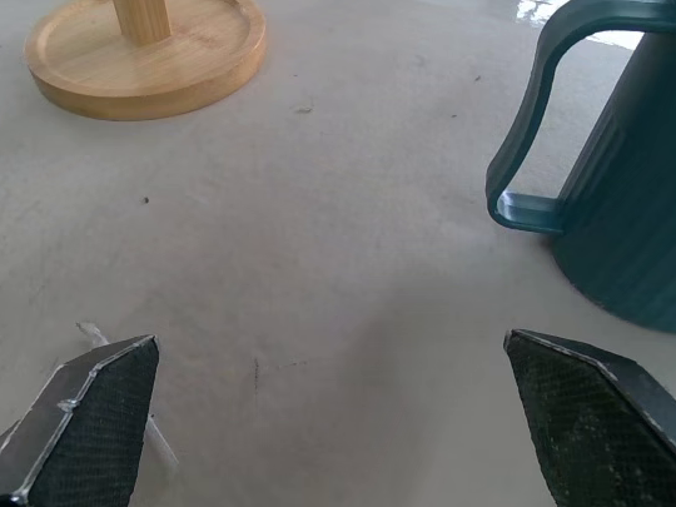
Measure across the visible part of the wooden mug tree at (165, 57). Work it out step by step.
True size ≈ 12.1 cm
Edge pixels: (26, 57), (262, 57)
Size in the image = 262 - 26 = 236 px
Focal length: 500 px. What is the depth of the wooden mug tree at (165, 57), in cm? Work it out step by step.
Distance = focal length · true size / size in the image = 500 · 12.1 / 236 = 25.6 cm
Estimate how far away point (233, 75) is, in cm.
24.2
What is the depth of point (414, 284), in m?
0.169
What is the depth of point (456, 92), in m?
0.239
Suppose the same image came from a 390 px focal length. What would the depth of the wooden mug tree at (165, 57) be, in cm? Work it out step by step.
Distance = focal length · true size / size in the image = 390 · 12.1 / 236 = 20.0 cm
